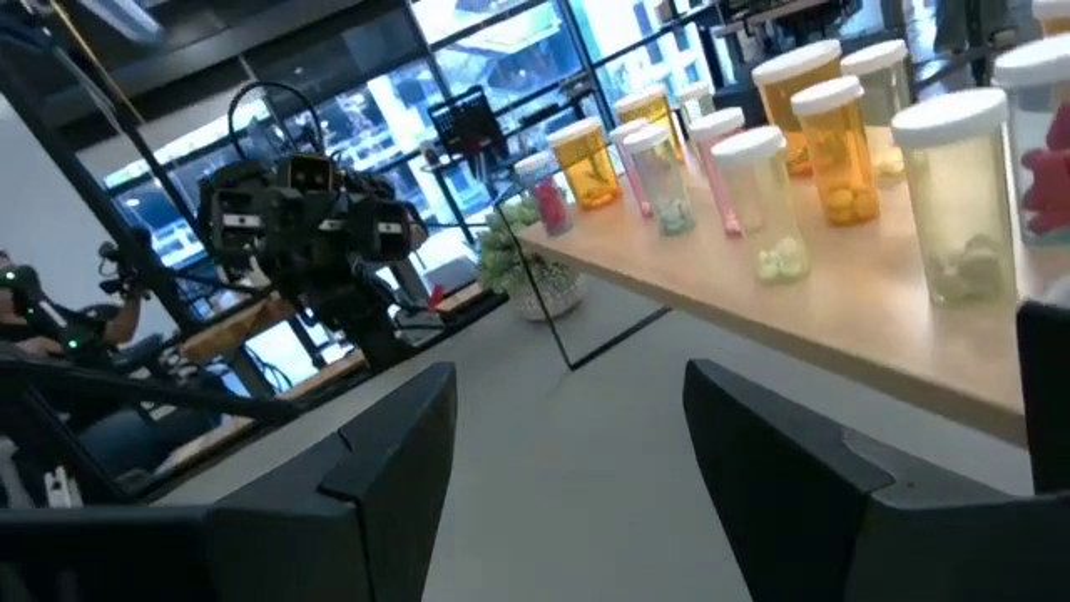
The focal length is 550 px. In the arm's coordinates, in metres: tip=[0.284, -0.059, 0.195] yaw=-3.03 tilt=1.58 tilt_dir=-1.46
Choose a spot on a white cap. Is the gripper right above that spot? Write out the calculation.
White cap: at (960, 116)
Spot straight below the gripper: below the picture
Offset right in the picture: about 0.117 m
Offset up in the picture: about 0.057 m
Picture right, in the arm's axes = (cos(yaw), sin(yaw)) = (cos(-3.03), sin(-3.03)) = (-0.994, -0.111)
Picture up, in the arm's axes = (-sin(yaw), cos(yaw)) = (0.111, -0.994)
Move = offset right * picture right + offset up * picture up = 0.117 * (-0.994, -0.111) + 0.057 * (0.111, -0.994) = (-0.110, -0.070) m
New position = tip + move = (0.284, -0.059) + (-0.110, -0.070) = (0.174, -0.129) m
Distance to move = sqrt((-0.110)^2 + (-0.070)^2) = 0.130 m
Lined up (within 0.02 m)? 0.130 >= 0.02, so no
